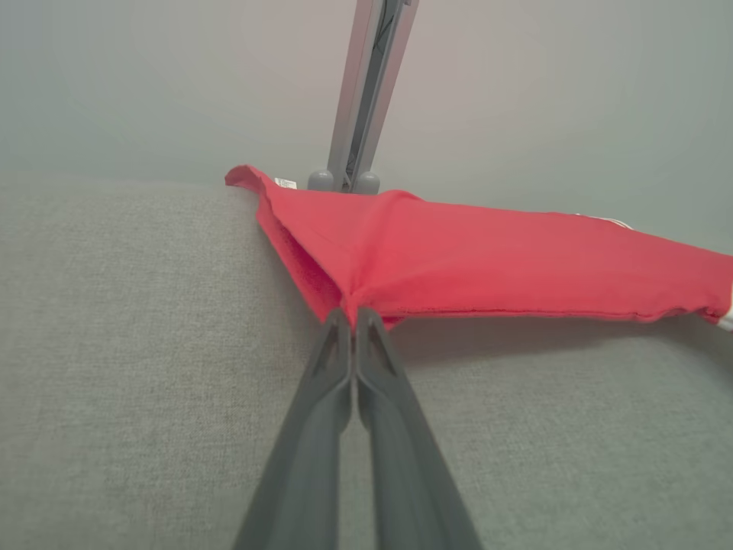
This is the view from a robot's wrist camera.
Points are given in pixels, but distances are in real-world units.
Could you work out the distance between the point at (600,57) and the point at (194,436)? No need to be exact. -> Approximately 66cm.
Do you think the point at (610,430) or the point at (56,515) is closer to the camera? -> The point at (56,515).
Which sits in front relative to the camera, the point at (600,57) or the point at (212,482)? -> The point at (212,482).
